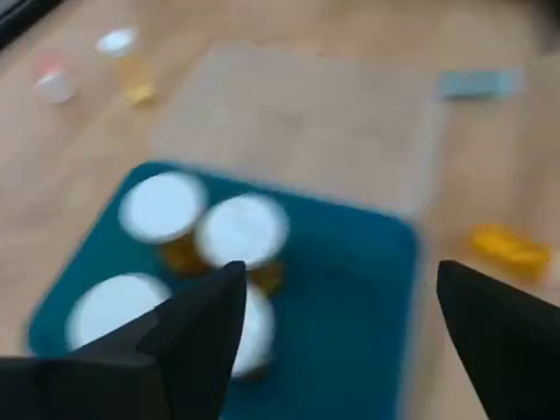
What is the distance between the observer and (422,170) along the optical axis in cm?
31.0

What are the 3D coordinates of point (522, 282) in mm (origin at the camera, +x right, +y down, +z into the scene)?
(172, 52, 253)

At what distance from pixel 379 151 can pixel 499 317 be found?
265 mm

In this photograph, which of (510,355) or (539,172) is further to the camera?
(539,172)

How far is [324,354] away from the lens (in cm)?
23.9

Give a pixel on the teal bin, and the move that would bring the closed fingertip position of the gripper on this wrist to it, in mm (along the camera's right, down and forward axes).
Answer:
(355,291), offset (34, 36, 151)

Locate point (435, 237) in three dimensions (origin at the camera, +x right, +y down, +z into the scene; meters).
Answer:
(0.118, 0.021, 0.277)

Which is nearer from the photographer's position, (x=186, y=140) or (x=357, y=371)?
(x=357, y=371)

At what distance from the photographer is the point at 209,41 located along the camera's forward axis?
1.387 feet

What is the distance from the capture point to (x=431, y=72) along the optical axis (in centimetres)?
37.6

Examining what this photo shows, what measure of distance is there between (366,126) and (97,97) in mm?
264

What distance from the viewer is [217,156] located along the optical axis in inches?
13.09

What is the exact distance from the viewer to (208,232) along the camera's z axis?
0.698 ft

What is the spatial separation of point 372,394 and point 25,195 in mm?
309

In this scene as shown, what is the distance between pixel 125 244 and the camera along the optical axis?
0.244 m

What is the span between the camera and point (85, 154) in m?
0.344

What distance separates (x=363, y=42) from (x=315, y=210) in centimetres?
26.6

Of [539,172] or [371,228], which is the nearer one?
[371,228]
